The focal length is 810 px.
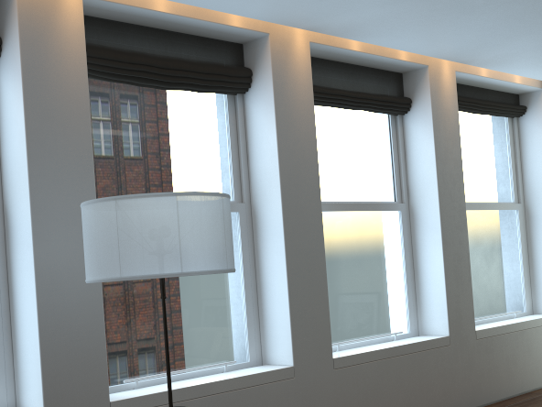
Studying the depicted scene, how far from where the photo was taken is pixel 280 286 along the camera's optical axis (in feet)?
18.6

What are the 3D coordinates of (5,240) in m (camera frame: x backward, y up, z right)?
(-4.66, -0.21, -1.49)

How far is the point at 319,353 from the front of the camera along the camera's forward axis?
18.9 feet

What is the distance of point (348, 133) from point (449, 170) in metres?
1.01

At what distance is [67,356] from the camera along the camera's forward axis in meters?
4.47

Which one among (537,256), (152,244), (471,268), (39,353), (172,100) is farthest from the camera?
(537,256)

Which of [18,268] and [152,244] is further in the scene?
[18,268]

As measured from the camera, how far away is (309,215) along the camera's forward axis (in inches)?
230

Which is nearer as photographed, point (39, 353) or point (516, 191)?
point (39, 353)

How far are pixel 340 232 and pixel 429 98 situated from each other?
147 centimetres

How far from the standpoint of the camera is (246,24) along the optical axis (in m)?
5.63

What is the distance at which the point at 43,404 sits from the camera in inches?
171

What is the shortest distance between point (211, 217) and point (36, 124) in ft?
4.59

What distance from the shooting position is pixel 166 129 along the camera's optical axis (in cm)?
554

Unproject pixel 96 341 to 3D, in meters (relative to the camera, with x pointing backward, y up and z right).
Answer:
(-4.59, -0.78, -0.98)

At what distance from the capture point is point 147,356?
17.1ft

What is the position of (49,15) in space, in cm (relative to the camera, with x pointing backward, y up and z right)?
(-464, 104, -122)

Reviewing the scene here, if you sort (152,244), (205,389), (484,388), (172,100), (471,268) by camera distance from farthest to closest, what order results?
(471,268), (484,388), (172,100), (205,389), (152,244)

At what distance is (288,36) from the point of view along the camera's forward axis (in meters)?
5.89

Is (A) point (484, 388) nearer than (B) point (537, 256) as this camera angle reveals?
Yes

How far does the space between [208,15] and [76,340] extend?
2.28 metres

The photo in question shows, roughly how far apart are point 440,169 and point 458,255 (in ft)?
2.52

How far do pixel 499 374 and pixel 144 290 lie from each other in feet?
12.1
